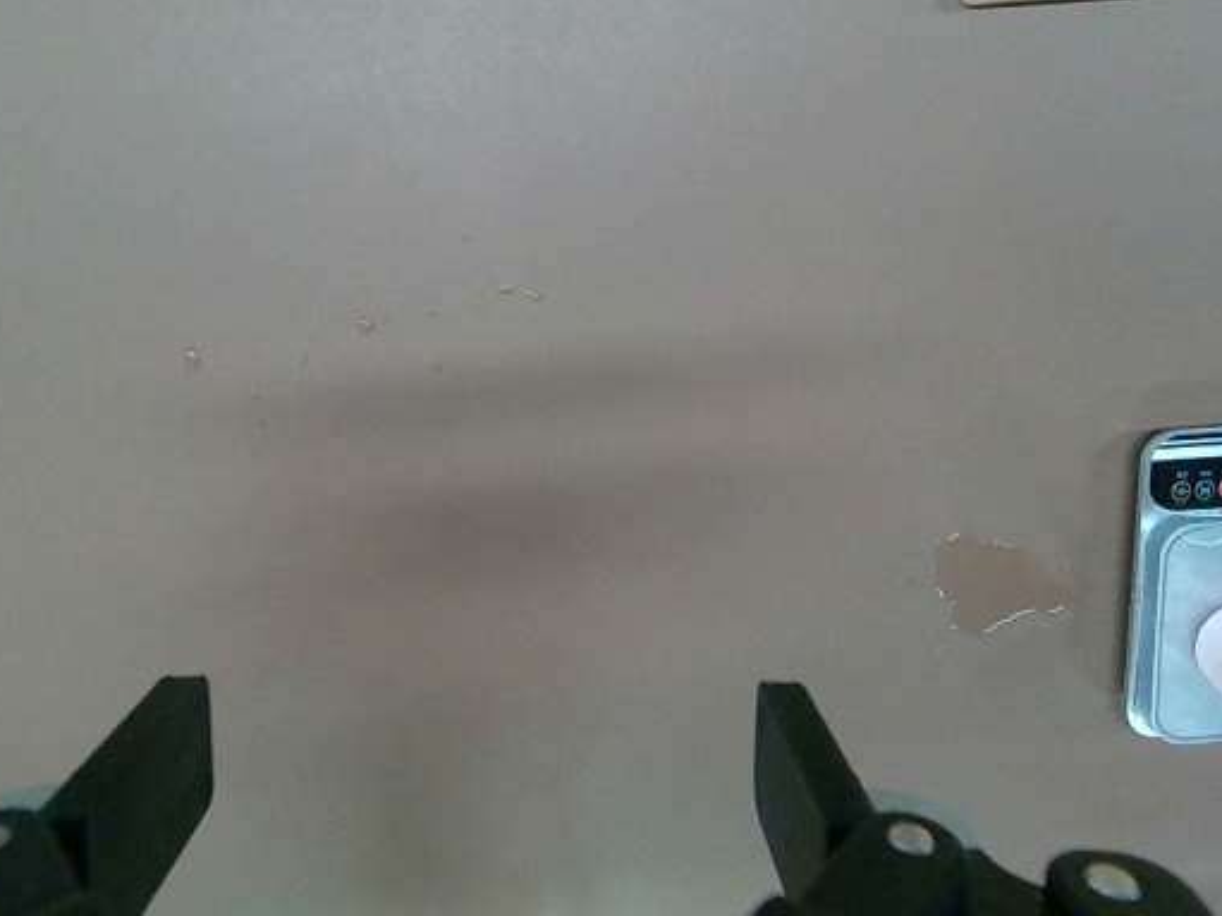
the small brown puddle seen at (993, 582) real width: 0.055 m
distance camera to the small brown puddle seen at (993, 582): 0.585 m
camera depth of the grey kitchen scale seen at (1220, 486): 0.551 m
